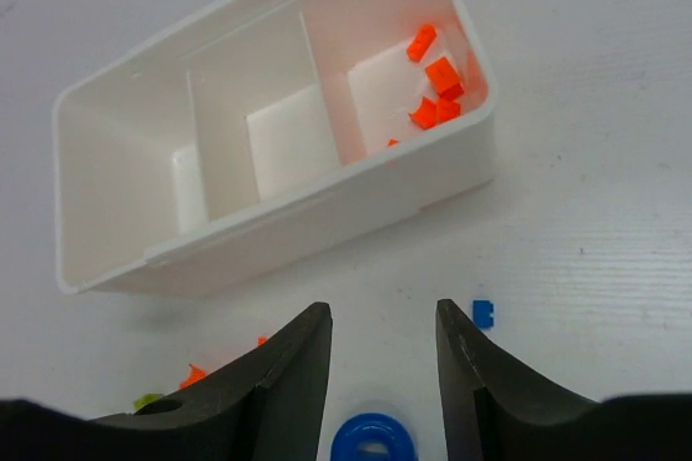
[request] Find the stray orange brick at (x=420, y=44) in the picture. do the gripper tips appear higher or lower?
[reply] Lower
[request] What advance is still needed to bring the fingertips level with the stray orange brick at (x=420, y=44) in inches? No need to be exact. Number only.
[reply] 9
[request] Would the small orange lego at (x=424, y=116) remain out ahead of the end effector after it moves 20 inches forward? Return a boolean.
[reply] False
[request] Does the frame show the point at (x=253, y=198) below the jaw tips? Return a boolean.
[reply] False
